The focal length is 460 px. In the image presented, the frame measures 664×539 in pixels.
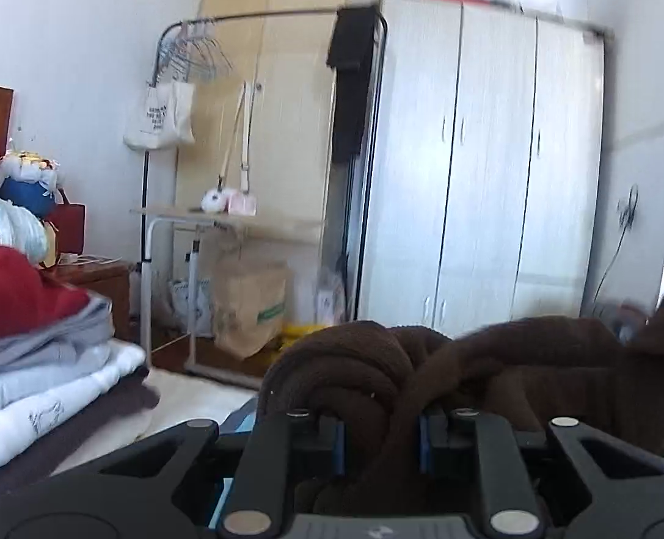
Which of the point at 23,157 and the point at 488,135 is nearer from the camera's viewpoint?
the point at 23,157

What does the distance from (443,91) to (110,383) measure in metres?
1.77

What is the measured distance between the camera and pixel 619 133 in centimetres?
164.7

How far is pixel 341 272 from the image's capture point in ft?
6.77

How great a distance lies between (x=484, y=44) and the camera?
1780 mm

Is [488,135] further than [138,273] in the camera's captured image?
Yes

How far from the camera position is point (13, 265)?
16.96 inches

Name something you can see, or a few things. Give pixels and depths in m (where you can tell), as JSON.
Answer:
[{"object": "brown sweater", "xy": [531, 359]}, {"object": "white wardrobe", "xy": [485, 163], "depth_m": 1.856}]

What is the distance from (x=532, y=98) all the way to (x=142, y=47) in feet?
5.79

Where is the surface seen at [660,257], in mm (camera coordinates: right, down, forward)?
(1084, -53, 1236)

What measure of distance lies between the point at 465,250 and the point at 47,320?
1734 millimetres

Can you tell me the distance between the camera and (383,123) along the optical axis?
6.151 ft

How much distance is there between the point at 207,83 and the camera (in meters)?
2.06

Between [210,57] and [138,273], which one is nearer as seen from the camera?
[138,273]

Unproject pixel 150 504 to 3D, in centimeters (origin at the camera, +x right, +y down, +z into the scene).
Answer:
(-3.0, 3.7, 6.3)

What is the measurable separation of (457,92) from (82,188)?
159.7 centimetres

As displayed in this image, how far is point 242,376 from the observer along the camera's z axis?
175.9 centimetres

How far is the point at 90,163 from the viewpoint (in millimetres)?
1622
